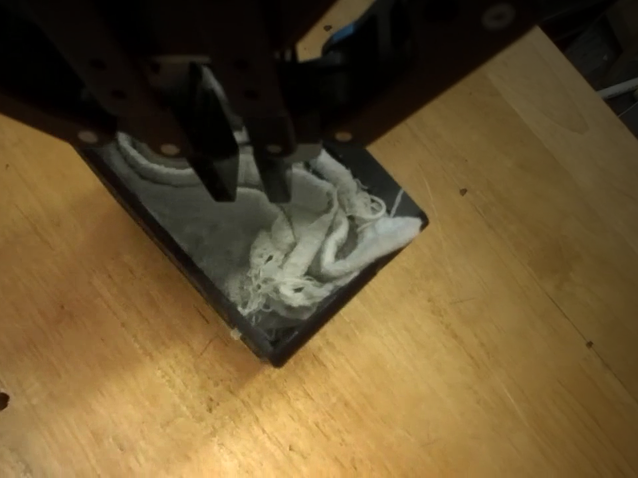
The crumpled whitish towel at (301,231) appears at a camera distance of 195 mm.
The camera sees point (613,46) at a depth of 1518 mm.
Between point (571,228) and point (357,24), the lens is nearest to point (357,24).
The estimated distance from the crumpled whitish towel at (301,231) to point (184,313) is 130 mm.
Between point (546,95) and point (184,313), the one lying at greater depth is point (546,95).
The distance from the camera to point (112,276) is 291 mm.
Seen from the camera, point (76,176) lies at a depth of 302 mm.
